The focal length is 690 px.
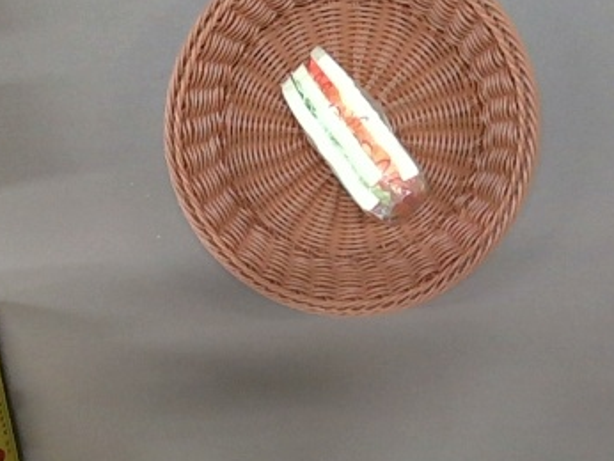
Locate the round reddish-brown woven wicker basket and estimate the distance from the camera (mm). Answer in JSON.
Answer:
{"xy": [265, 192], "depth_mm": 603}

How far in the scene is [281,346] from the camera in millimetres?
640

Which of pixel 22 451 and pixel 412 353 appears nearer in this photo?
pixel 412 353

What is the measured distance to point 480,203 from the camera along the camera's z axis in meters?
0.57

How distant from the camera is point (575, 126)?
0.59 meters

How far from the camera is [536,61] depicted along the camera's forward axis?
0.58 m

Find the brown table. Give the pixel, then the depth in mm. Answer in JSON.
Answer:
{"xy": [103, 389], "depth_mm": 661}

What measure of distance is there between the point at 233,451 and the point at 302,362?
0.386 ft

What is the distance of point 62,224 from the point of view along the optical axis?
2.075 feet

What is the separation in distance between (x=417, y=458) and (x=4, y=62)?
1.707ft

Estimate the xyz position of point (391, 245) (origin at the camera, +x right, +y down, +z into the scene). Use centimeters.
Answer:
(7.4, 1.4, 60.0)

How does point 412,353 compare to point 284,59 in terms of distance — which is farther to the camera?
point 412,353

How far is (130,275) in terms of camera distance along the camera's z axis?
25.10 inches

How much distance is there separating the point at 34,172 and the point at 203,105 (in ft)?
0.57

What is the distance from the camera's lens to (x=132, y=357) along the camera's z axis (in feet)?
2.14

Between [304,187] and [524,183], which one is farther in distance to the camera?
[304,187]

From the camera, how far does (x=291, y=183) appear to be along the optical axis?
60.0 cm

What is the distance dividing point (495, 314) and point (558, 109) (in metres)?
0.19

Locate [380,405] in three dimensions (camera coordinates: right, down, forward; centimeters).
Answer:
(7.0, 16.7, 64.5)
